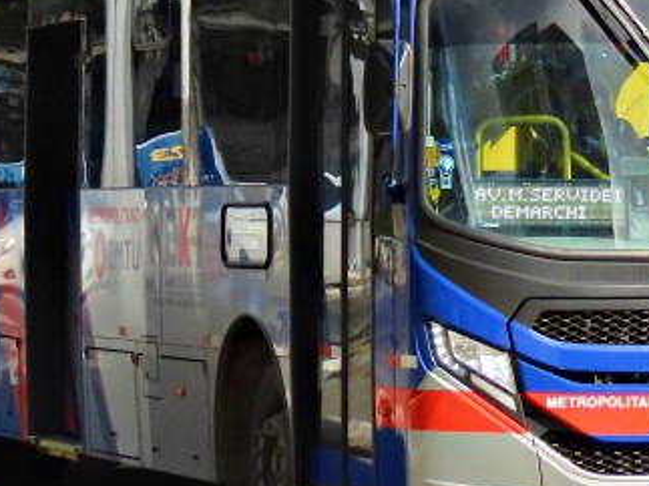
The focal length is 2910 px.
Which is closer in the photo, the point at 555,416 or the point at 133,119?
the point at 555,416

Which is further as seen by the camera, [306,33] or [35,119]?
[35,119]

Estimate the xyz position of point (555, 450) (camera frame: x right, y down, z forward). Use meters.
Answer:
(0.90, 0.81, 11.31)

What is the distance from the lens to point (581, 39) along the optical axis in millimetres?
11494

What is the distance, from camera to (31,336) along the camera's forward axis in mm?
16143

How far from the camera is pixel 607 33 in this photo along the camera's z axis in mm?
11506

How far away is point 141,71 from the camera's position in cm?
1448

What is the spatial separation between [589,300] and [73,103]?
17.2 ft

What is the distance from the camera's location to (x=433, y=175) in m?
11.3

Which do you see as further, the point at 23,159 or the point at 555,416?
the point at 23,159

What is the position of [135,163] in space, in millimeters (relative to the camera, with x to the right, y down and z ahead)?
(-944, -397, 14609)

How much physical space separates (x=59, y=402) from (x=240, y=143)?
332cm

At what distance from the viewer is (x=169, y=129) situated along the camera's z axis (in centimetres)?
1410

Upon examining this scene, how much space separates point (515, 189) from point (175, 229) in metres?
3.04

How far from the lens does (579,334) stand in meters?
11.3

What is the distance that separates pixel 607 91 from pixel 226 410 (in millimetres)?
2751

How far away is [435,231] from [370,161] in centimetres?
61

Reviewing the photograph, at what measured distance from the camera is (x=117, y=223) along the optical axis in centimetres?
1489

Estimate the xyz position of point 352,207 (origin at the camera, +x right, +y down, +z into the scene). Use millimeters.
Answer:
(115, -144, 11963)

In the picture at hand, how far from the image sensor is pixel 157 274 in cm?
1423

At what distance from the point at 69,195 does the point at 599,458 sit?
5.35m

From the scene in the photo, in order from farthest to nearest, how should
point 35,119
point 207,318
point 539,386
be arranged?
1. point 35,119
2. point 207,318
3. point 539,386

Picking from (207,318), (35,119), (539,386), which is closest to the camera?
(539,386)
